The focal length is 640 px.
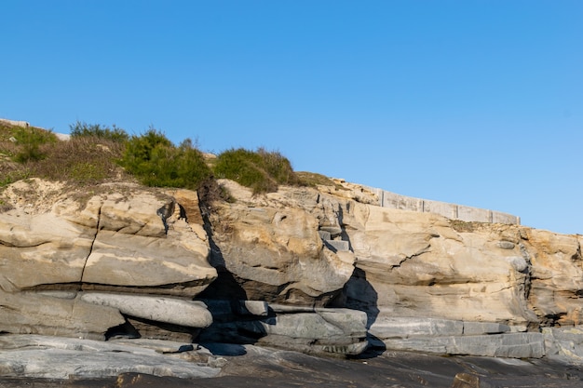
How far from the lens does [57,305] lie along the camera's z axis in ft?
41.9

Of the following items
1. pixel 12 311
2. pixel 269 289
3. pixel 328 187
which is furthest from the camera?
pixel 328 187

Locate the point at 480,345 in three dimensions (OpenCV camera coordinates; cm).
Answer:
(592, 476, 2016)

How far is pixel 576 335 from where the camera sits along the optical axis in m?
24.3

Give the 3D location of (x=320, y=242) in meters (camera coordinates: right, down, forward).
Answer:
(0.81, 1.33, 17.69)

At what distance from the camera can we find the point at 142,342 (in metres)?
13.2

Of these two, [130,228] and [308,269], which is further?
[308,269]

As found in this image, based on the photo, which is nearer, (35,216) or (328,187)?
(35,216)

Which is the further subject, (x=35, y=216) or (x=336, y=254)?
(x=336, y=254)

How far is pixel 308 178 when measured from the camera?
23672 mm

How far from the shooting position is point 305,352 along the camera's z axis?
16219 mm

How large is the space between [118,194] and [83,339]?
3666 millimetres

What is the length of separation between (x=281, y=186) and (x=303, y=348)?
5.46 metres

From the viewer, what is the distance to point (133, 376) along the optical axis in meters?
11.0

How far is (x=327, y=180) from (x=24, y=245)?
12886 mm

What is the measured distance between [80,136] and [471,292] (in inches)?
542

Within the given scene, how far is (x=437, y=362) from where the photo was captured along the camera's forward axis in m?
18.2

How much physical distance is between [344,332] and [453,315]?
6.03 m

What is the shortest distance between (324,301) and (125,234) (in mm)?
5935

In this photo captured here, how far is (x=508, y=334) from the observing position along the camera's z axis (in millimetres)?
21125

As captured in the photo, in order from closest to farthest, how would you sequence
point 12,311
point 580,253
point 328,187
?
point 12,311 → point 328,187 → point 580,253

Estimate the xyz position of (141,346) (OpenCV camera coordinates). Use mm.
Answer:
(-3036, 3083, 12969)

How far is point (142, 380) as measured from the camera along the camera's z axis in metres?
11.0
